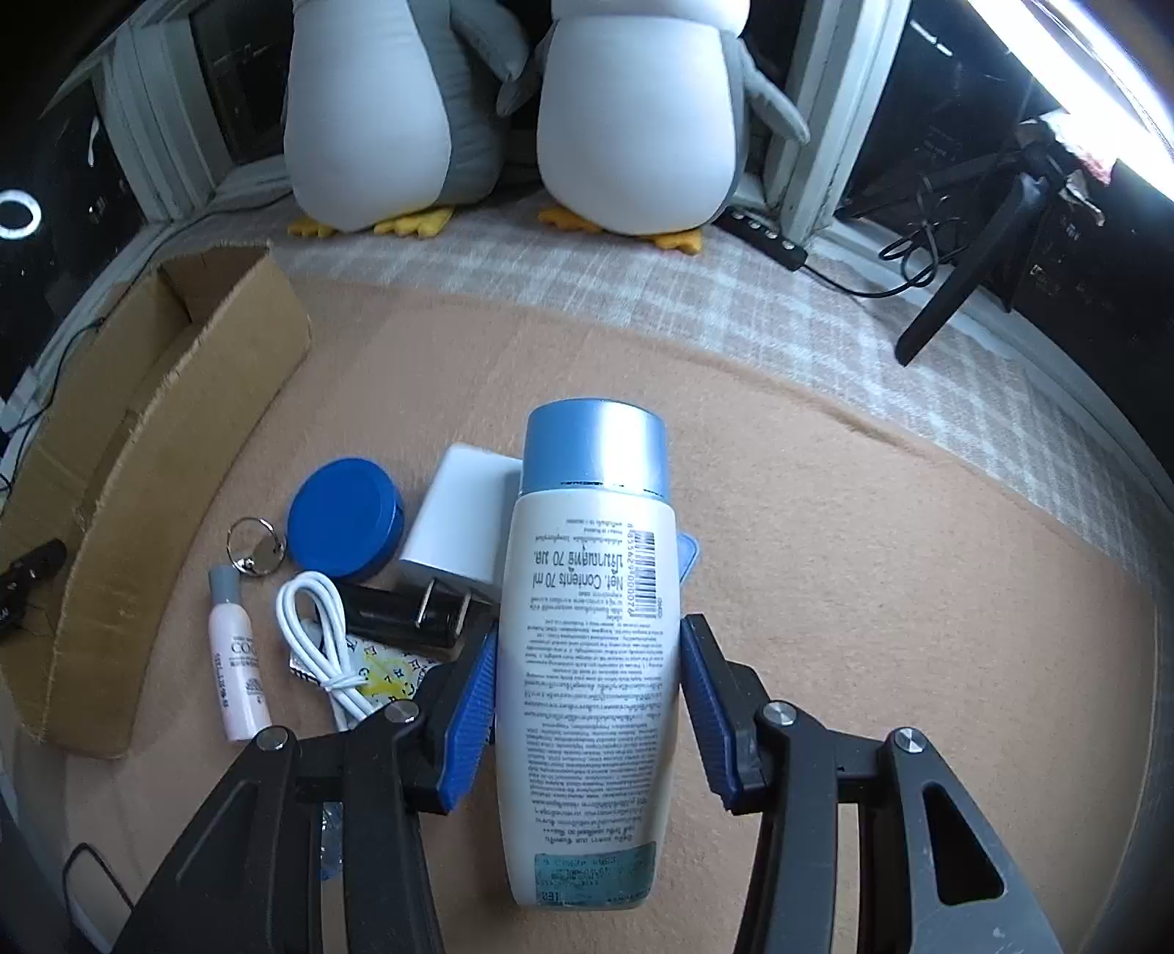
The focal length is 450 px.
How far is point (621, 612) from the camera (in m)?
0.100
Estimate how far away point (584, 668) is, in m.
0.096
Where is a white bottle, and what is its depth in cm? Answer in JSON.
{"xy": [588, 627], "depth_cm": 9.8}
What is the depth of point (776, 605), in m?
0.157
